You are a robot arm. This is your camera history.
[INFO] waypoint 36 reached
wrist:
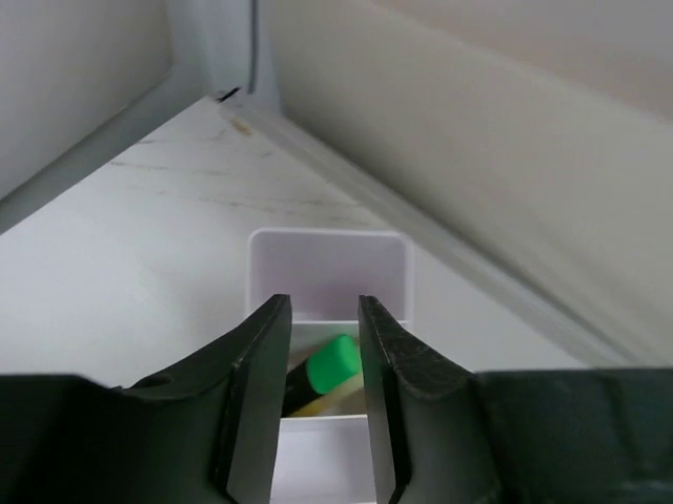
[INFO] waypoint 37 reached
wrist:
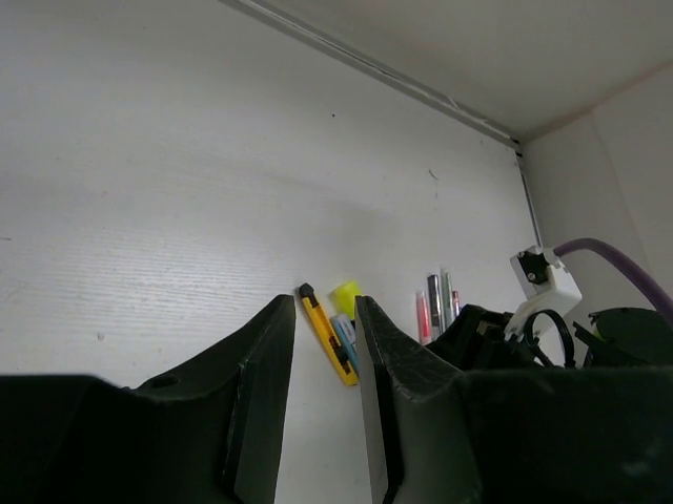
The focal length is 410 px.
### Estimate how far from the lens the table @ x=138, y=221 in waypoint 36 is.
371 mm

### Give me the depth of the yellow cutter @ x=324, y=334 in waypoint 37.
364 mm

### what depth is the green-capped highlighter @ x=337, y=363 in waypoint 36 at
250 mm

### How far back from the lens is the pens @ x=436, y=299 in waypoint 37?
476 mm

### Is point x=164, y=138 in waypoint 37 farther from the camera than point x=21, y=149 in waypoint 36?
Nope

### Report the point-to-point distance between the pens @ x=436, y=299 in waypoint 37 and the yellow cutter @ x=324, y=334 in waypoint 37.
170 mm

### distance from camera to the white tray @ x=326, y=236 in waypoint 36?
244 mm

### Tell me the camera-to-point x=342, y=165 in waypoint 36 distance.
463 mm

